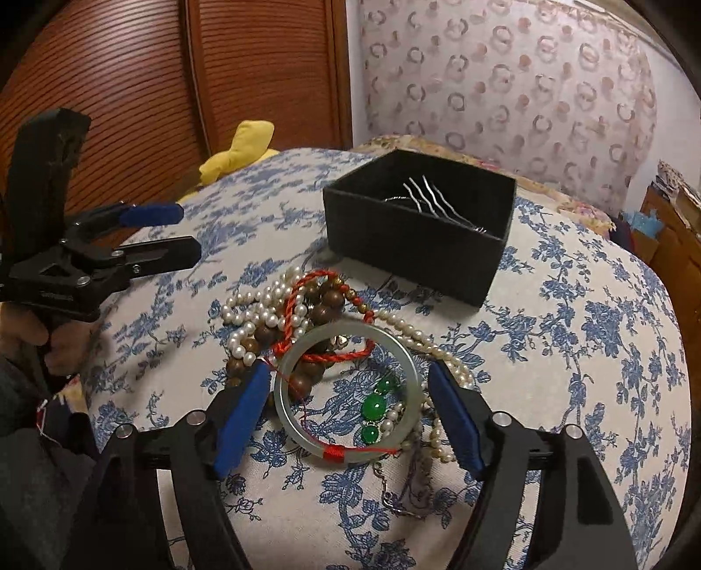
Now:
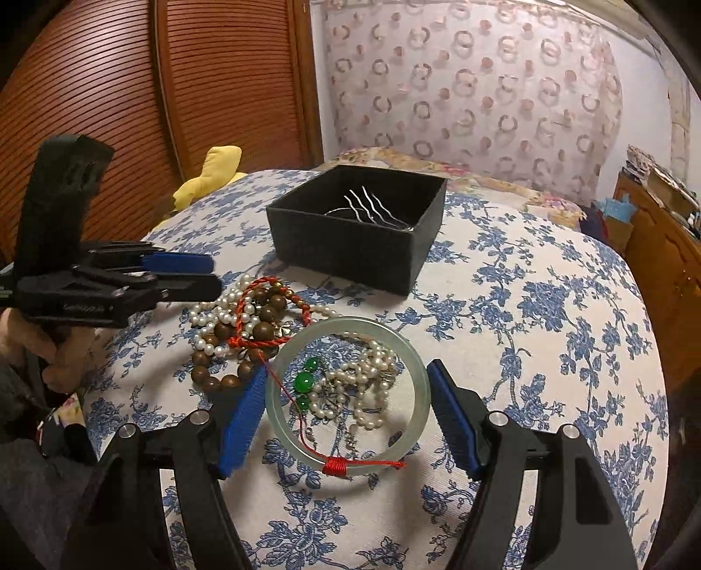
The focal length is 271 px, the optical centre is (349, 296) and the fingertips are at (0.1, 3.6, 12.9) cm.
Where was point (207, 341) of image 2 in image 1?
[247, 347]
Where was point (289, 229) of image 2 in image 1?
[347, 216]
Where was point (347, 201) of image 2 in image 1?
[407, 190]
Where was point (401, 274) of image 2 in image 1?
[476, 282]
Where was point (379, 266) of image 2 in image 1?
[451, 269]
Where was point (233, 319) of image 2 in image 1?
[281, 322]
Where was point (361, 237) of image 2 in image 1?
[432, 234]
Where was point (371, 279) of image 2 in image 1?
[441, 285]
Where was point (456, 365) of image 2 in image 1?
[530, 391]
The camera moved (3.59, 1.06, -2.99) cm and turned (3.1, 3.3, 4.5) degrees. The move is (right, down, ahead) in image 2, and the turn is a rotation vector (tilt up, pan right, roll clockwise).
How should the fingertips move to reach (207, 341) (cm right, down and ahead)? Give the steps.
Same point in image 1: (247, 347)
Lens distortion: significant, but it mostly cancels in the depth
Corrected for the turn = (247, 347) rotated by (-3.1, -3.3, -4.5) degrees = (232, 373)
Shift in y = 373 - 341 = 32 px
Pixels from centre = 373 - 296 = 77 px
Depth = (focal length · move down - pixels from centre · move ahead) / shift = (271 · 1.06 - 77 · (-2.99)) / 32 = (287.26 - (-230.23)) / 32 = 517.49 / 32 = 16.2 cm
Right of the camera ≈ -9.5 cm
Down from the camera ≈ 3.0 cm
From the fingertips = (right, down, depth) - fingertips = (-9.5, 3.0, 16.2) - (0.1, 3.6, 12.9) = (-9.6, -0.6, 3.3) cm
Between the fingers? no
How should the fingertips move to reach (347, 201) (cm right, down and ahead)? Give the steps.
Same point in image 1: (407, 190)
Lens distortion: too large to triangulate
Depth ≈ 30.9 cm
Right of the camera ≈ -0.2 cm
Down from the camera ≈ -11.3 cm
From the fingertips = (right, down, depth) - fingertips = (-0.2, -11.3, 30.9) - (0.1, 3.6, 12.9) = (-0.3, -14.9, 18.0) cm
Between the fingers? no
